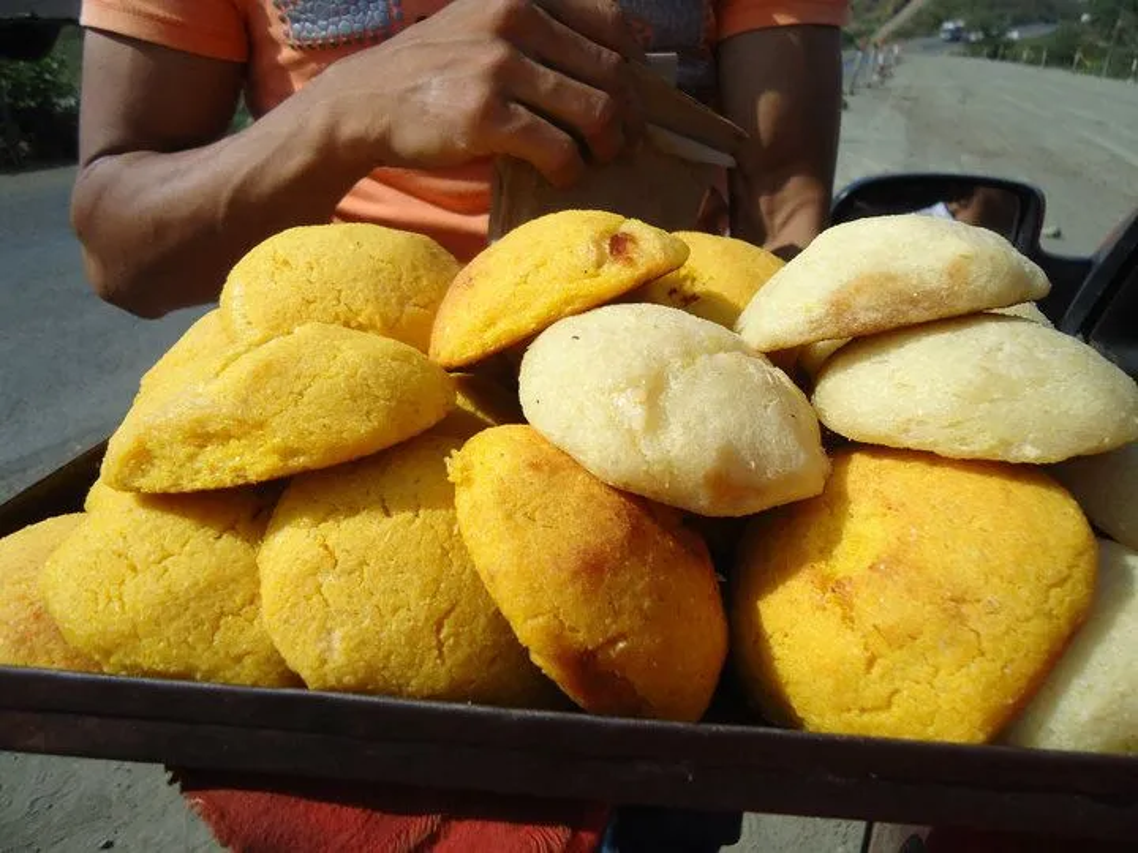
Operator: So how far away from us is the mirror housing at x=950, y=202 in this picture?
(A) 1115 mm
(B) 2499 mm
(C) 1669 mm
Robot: (A)
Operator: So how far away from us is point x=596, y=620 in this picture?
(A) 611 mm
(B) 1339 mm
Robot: (A)
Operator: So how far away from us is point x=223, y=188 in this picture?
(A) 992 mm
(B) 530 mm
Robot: (A)
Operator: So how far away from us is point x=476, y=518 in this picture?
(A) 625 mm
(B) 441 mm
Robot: (A)
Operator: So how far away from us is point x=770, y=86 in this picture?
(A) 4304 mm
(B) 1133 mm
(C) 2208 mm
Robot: (B)
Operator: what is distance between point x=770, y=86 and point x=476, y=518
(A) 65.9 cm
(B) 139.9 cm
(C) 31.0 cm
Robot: (A)
